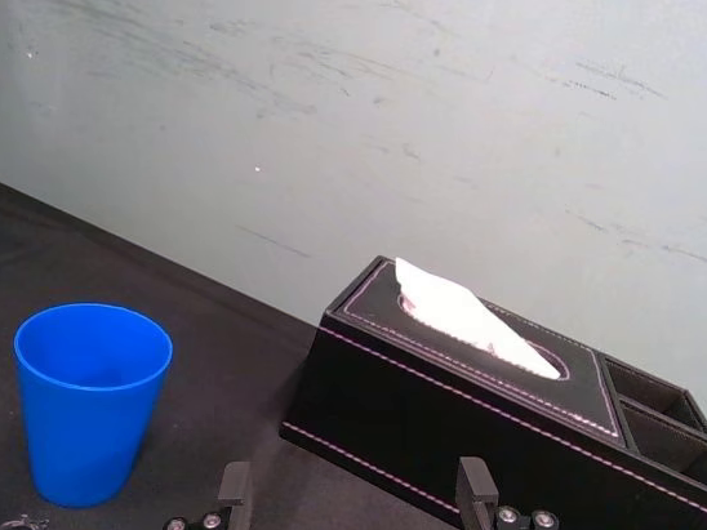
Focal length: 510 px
depth from camera for the blue cup
about 197 mm
Quick one: is the blue cup under 80 mm wide? Yes or no?
yes
Actual length of the blue cup, please.
about 95 mm
